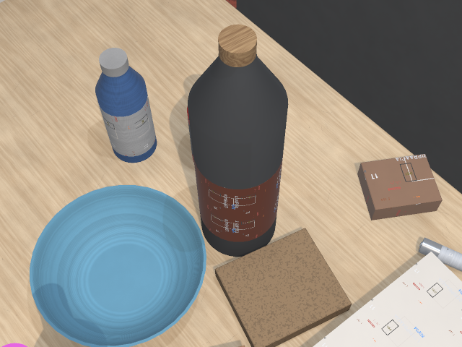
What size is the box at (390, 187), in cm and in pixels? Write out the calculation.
True span ≈ 8.4 cm
Edges: (362, 192), (435, 181)
Span in pixels = √((435 - 362)² + (192 - 181)²) = 74 px
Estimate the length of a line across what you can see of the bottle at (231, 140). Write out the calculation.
True span ≈ 8.2 cm
Edges: (192, 140), (284, 140)
Span in pixels = 284 - 192 = 92 px
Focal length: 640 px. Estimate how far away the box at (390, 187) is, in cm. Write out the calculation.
Distance from the camera = focal length · true span / span in pixels = 640 · 8.4 / 74 = 72.6 cm
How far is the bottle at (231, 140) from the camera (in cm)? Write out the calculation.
Distance from the camera = focal length · true span / span in pixels = 640 · 8.2 / 92 = 57.0 cm
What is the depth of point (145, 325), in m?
0.68
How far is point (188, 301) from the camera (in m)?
0.67
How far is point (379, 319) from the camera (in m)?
0.66
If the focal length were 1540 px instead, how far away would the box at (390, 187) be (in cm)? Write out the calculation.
Distance from the camera = focal length · true span / span in pixels = 1540 · 8.4 / 74 = 174.8 cm
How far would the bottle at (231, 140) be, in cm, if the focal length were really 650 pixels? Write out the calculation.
Distance from the camera = focal length · true span / span in pixels = 650 · 8.2 / 92 = 57.9 cm
